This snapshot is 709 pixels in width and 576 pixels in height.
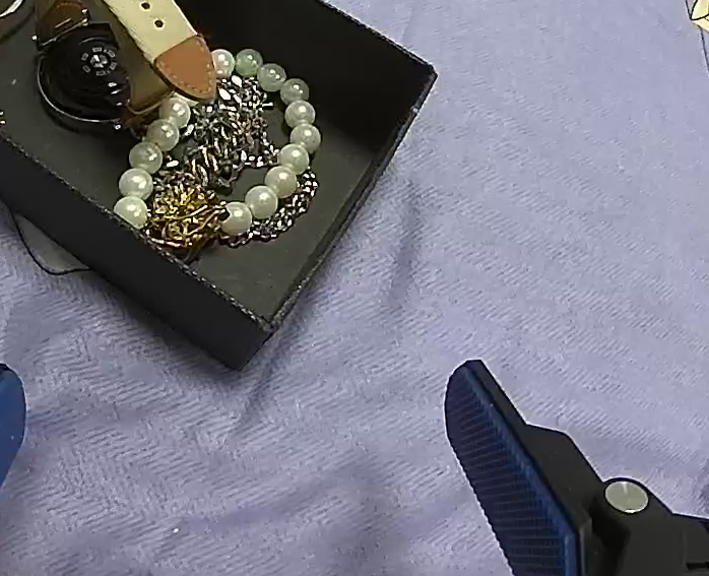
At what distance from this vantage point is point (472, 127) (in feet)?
0.724

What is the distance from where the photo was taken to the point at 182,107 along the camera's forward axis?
17.7cm

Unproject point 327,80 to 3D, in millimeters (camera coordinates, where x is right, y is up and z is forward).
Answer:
(-8, 66, 193)

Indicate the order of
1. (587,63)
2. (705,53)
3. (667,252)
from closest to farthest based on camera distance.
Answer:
(667,252)
(587,63)
(705,53)

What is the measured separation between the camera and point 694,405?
0.689 feet

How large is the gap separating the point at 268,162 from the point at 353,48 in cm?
4.4

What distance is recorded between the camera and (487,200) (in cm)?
21.1

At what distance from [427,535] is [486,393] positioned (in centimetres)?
7.8

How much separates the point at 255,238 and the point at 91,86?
0.070m

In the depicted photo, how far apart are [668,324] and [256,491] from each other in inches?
6.35

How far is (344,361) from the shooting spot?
0.576 feet

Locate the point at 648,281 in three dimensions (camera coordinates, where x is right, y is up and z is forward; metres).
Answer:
(0.113, -0.001, 0.221)

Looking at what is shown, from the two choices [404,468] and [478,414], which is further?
[404,468]

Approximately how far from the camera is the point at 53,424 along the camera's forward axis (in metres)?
0.145

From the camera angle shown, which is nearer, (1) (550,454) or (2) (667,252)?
(1) (550,454)

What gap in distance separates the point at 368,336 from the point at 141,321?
0.210ft

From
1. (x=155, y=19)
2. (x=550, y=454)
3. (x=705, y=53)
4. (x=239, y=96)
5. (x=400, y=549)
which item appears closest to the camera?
(x=550, y=454)

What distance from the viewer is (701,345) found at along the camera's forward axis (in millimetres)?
220

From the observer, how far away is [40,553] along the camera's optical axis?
133 mm

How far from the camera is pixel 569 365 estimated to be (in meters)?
0.198

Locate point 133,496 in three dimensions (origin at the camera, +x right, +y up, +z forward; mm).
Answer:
(-54, -55, 146)

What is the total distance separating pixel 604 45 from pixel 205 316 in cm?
22.8

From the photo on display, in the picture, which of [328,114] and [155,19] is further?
[328,114]
